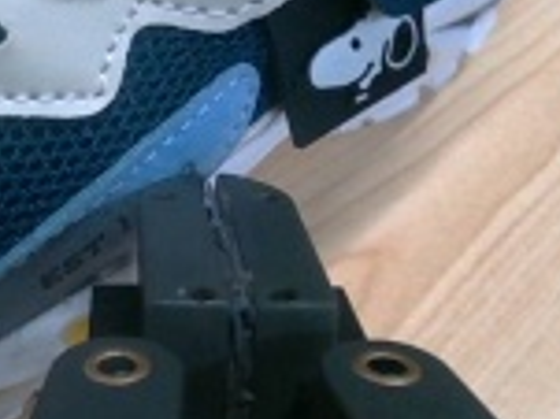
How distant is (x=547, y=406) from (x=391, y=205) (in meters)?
0.05

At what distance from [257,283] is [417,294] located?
0.08m

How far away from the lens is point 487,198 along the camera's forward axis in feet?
0.61

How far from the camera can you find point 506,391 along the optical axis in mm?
165

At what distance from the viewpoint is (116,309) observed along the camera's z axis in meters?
0.09

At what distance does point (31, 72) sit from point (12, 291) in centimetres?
3.0

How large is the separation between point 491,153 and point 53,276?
0.378 ft

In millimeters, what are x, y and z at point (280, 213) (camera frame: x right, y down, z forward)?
(0, 1, 107)

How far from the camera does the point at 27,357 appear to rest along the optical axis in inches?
4.61

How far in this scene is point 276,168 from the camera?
162 millimetres

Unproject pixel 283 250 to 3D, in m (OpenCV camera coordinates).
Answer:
(0.000, 0.005, 0.096)

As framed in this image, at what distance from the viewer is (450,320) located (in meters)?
0.17

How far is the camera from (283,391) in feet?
0.28

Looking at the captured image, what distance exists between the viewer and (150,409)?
0.227ft

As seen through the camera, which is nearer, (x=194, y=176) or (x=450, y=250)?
(x=194, y=176)

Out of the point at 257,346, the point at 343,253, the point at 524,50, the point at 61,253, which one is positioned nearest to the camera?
the point at 257,346

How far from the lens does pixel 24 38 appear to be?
0.321 ft

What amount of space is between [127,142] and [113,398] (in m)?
0.05

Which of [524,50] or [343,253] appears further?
[524,50]

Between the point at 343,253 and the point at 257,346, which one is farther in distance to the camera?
the point at 343,253

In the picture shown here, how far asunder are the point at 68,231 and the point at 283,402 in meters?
0.04

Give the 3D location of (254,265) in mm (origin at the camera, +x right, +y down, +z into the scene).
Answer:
(-3, 6, 93)

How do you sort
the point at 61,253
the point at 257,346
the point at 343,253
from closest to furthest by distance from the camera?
the point at 257,346 → the point at 61,253 → the point at 343,253
